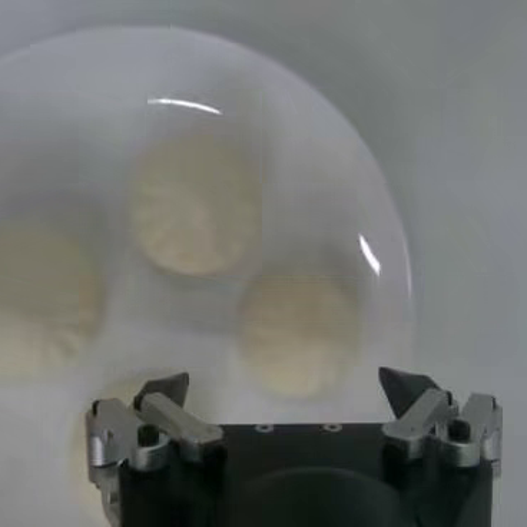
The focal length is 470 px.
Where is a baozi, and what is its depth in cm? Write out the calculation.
Pixel: (297, 332)
Endpoints: (299, 274), (299, 395)
Size in the image = 395 - 274 = 121 px
Physical size ≈ 8.1 cm
Distance from the camera = focal length × physical size / size in the image = 470 × 8.1 / 121 = 31.5 cm
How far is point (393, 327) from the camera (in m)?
0.327
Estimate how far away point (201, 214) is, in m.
0.285
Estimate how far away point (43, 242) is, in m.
0.253
